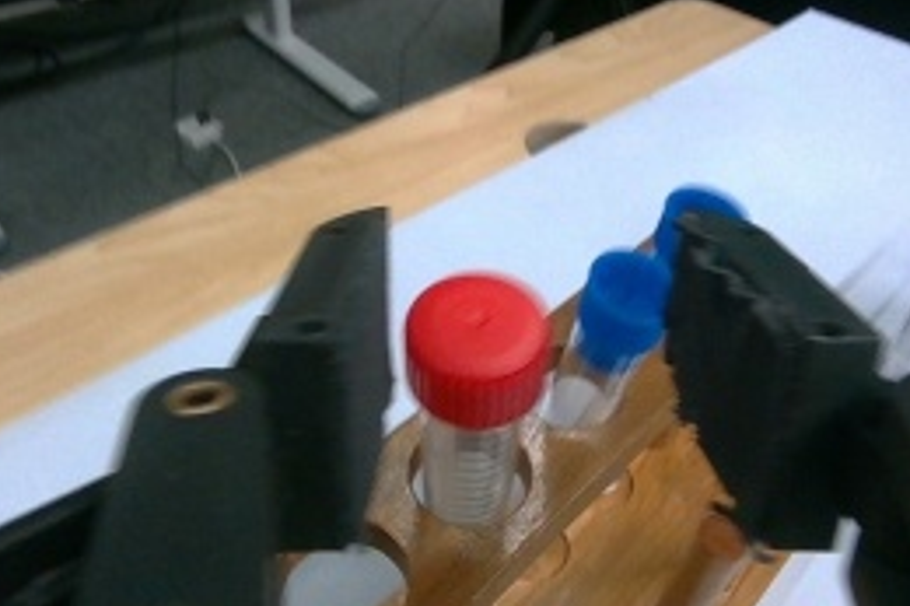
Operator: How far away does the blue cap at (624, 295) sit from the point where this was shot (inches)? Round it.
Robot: 5 inches
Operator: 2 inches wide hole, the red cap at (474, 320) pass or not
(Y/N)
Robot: Y
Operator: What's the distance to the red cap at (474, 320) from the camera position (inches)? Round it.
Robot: 4 inches
